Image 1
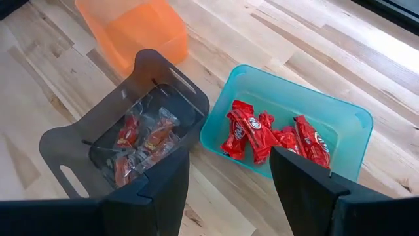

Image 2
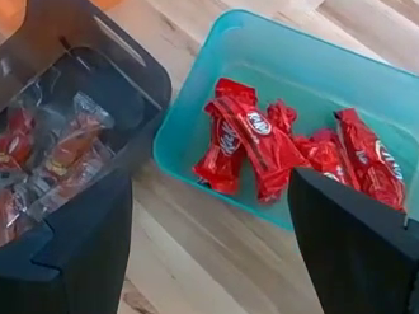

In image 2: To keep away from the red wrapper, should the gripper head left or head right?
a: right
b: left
b
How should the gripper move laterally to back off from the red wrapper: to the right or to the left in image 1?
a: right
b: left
b
